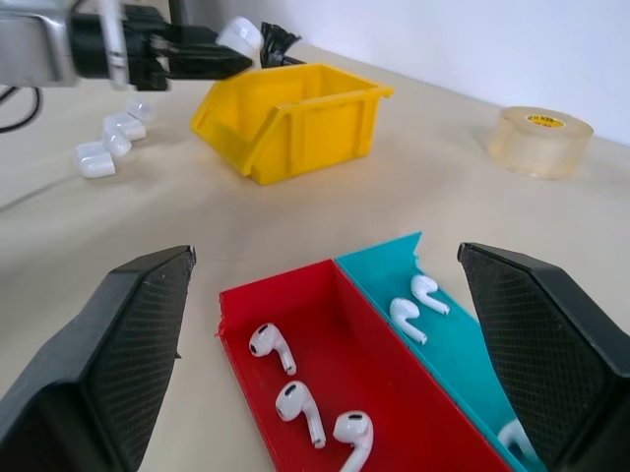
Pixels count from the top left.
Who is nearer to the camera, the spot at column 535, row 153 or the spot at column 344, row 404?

the spot at column 344, row 404

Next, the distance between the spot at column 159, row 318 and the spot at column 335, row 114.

34 cm

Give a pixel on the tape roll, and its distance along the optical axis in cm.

column 541, row 140, 42 cm

